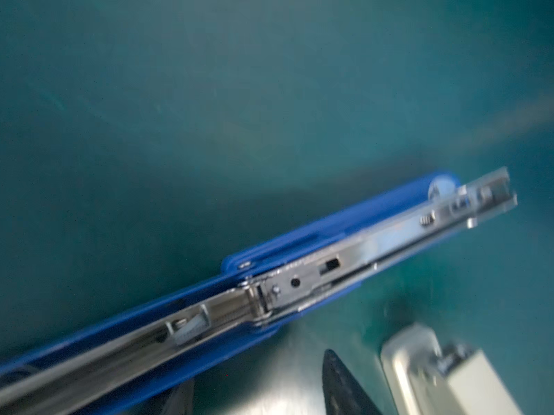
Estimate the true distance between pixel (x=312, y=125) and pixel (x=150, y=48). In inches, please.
3.3in
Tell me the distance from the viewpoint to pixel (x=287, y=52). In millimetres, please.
128mm
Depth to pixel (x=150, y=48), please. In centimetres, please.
10.3cm
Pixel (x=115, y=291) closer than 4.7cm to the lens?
no
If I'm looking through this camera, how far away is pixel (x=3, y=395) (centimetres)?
5.8cm
